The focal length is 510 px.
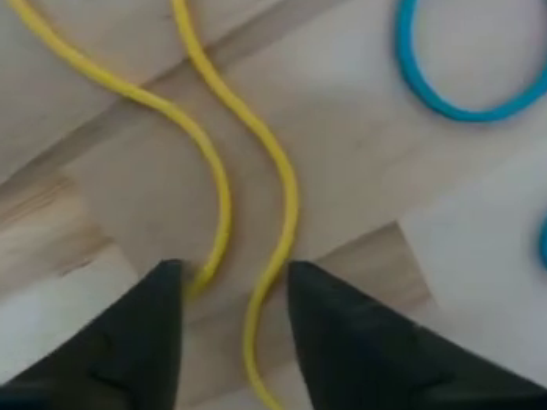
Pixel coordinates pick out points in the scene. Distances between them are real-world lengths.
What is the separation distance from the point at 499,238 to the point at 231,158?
0.05m

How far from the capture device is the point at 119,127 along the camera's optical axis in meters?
0.08

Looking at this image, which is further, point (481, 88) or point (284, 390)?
point (284, 390)

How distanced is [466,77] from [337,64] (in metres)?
0.02

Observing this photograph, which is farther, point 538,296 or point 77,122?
point 538,296

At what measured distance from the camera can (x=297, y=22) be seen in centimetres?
7.5

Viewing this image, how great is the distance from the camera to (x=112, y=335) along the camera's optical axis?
0.07m

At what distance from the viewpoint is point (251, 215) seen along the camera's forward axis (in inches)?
3.46

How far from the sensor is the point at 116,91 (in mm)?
75

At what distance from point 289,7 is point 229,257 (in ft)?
0.14

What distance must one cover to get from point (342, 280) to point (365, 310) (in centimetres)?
1.2

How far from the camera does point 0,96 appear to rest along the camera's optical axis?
0.238ft

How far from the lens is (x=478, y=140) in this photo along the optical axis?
0.09 meters

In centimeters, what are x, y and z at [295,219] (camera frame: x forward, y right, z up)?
(8.9, 0.3, -0.3)

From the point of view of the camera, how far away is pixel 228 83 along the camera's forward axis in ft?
0.26

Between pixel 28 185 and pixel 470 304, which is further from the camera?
pixel 470 304

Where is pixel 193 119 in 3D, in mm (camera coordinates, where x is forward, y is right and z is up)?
(80, -13, 14)
